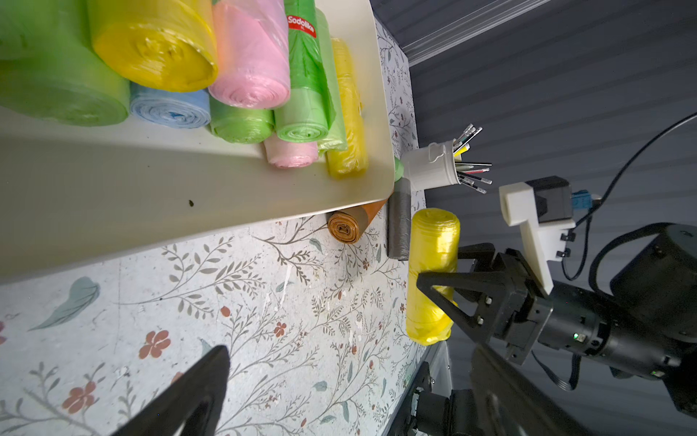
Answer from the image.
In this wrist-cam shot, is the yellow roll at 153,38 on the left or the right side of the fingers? left
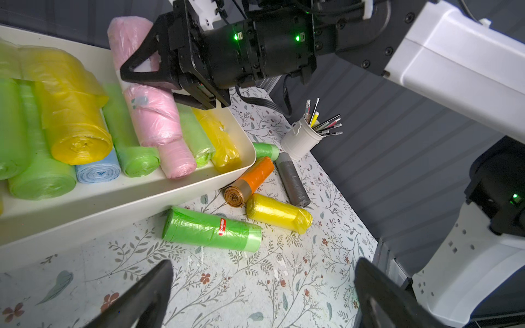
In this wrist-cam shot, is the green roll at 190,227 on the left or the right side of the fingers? left
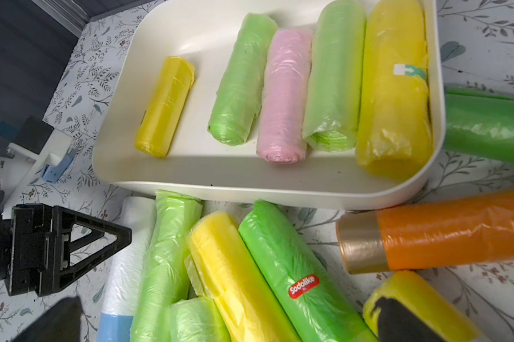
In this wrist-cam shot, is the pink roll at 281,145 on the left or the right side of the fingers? right
